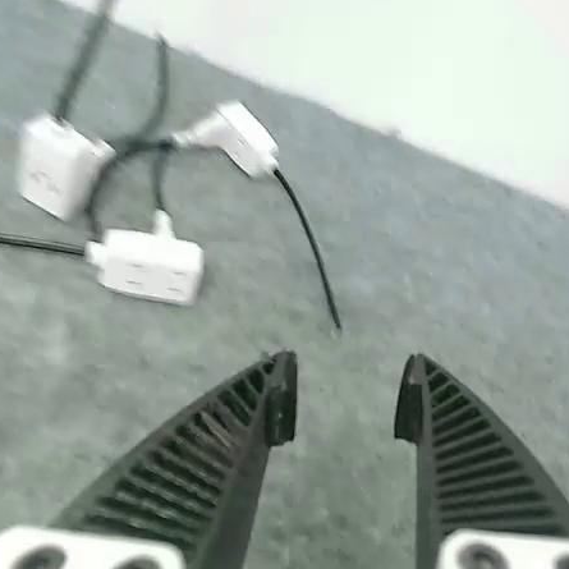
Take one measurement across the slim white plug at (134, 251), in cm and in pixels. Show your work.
Real size ≈ 5.7 cm
Edge pixels: (89, 244), (202, 263)
Size in pixels = √((202 − 89)² + (263 − 244)²) = 115 px
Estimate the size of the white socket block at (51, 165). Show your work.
Real size ≈ 4.2 cm
Edge pixels: (19, 149), (91, 185)
Size in pixels = √((91 − 19)² + (185 − 149)²) = 80 px
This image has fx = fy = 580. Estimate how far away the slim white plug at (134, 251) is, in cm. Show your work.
Distance from the camera = focal length × real size / size in pixels = 580 × 5.7 / 115 = 28.7 cm
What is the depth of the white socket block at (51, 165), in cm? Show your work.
Distance from the camera = focal length × real size / size in pixels = 580 × 4.2 / 80 = 30.4 cm
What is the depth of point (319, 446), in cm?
30.5
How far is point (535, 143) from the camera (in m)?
0.566
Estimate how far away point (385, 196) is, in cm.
47.5
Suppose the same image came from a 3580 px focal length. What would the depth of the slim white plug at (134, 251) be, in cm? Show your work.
Distance from the camera = focal length × real size / size in pixels = 3580 × 5.7 / 115 = 177.4 cm
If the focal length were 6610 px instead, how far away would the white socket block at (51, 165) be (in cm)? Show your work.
Distance from the camera = focal length × real size / size in pixels = 6610 × 4.2 / 80 = 347.0 cm
